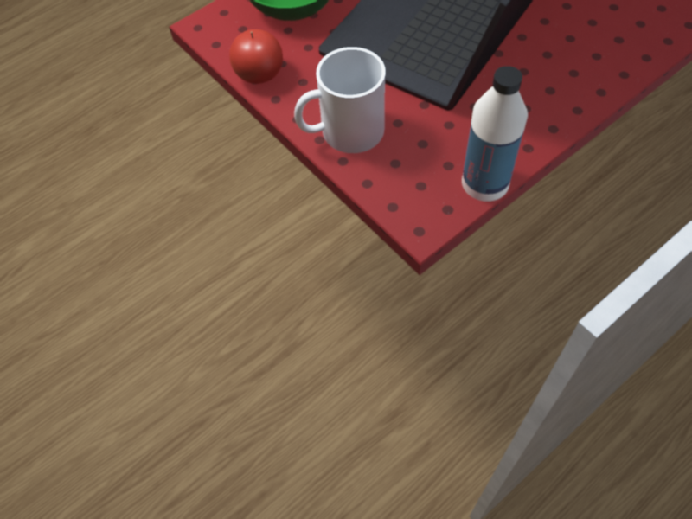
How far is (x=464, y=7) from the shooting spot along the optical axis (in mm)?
1071

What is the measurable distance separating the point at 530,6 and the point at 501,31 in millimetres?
195

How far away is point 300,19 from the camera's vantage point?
1067mm

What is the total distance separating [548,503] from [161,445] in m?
0.80

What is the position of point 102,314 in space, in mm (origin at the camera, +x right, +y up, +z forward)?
(-565, -127, 1653)

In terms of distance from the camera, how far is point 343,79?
0.95 m

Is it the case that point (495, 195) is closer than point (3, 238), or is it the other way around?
point (495, 195)

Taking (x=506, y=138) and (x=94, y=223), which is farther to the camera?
(x=94, y=223)

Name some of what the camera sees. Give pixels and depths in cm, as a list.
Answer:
- mug (349, 112): 88.6 cm
- bottle (495, 137): 80.0 cm

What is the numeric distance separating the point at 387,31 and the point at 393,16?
0.03 m

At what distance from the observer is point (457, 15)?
1063 millimetres

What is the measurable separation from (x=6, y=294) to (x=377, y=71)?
1195 mm

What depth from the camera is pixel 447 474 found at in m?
1.44

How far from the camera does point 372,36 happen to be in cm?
104.7

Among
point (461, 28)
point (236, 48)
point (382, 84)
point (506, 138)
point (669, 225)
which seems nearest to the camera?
point (506, 138)

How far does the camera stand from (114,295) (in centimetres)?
167.7

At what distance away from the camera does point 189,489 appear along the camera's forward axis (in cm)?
144.4

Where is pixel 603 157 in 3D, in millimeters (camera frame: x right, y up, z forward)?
(658, 260, 1823)
